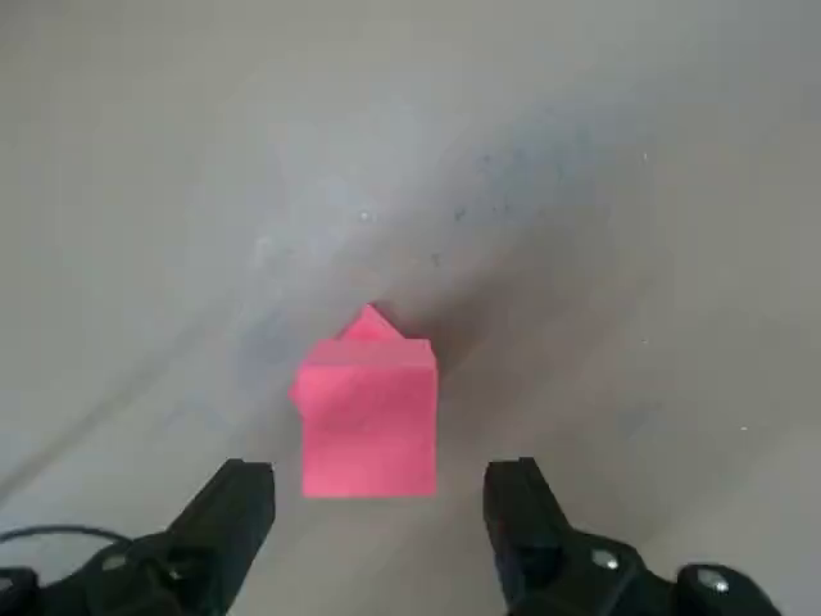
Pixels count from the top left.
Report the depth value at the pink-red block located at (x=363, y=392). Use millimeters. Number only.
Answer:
213
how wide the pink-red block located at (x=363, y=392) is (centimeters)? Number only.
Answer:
6
